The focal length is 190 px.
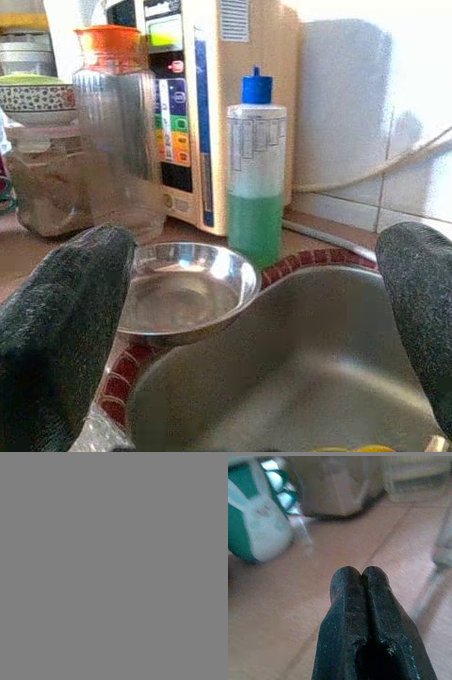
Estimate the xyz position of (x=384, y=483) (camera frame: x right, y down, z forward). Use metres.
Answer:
(0.057, -0.109, 0.237)

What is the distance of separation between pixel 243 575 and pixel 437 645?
203 mm

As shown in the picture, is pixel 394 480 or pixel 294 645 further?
pixel 394 480

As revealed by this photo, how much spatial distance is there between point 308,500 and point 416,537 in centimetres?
14.9

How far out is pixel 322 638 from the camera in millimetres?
59

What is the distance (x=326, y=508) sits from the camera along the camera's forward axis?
0.243 metres

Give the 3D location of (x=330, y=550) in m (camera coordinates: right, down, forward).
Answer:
(-0.010, -0.018, 0.202)

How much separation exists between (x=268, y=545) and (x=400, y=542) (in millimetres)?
140

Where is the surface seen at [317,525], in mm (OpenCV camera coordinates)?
(-30, -57, 256)

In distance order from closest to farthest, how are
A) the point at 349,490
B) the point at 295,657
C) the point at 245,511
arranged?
the point at 295,657 → the point at 245,511 → the point at 349,490

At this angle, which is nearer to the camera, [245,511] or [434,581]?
[434,581]

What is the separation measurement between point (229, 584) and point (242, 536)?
5.8 centimetres

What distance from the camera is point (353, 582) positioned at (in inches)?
3.20

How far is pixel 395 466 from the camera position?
22.6 cm

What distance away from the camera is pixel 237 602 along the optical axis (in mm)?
184

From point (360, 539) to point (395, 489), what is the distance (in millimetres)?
93

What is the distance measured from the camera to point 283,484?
0.242m

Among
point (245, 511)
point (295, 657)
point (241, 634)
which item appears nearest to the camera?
point (295, 657)

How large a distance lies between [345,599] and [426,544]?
0.126 meters

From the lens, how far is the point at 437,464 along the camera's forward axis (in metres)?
0.214

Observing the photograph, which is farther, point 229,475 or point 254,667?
point 229,475

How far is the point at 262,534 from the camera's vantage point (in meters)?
0.199

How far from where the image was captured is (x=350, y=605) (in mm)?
63
